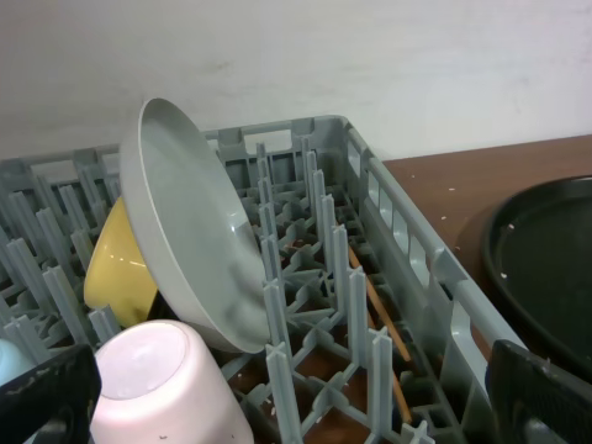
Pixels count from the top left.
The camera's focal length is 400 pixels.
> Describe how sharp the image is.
The image is slightly soft and grainy, but the objects are clear enough to make out.
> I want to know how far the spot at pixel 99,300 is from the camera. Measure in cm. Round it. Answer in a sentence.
Seen from the camera, the spot at pixel 99,300 lies at a depth of 28 cm.
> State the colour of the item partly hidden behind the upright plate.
It is yellow.
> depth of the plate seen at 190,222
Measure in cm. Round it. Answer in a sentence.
The range from the camera to the plate seen at 190,222 is 31 cm.
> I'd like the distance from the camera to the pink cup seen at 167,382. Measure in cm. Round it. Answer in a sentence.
The camera's distance to the pink cup seen at 167,382 comes out to 18 cm.
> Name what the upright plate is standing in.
A dish rack
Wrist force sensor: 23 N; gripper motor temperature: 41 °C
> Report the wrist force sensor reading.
23 N
